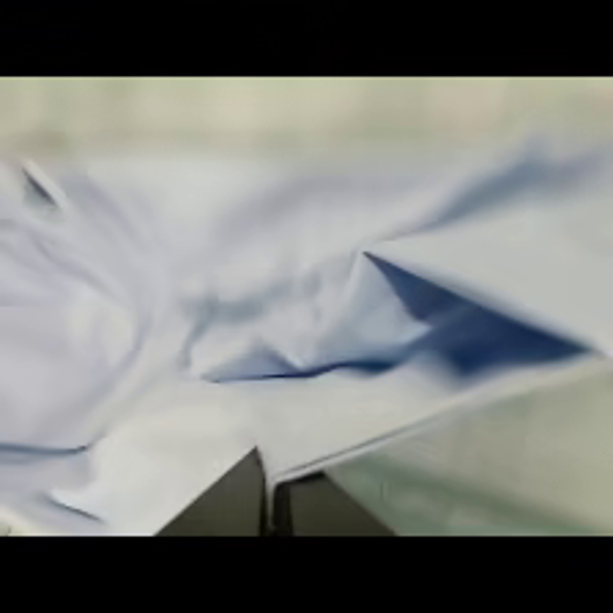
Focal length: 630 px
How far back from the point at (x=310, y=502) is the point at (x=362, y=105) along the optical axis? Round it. 21 cm
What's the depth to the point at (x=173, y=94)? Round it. 44 cm
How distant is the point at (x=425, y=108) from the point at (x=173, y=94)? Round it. 19 cm
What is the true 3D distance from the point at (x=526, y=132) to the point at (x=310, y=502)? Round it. 24 cm
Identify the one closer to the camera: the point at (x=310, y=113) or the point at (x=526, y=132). The point at (x=526, y=132)
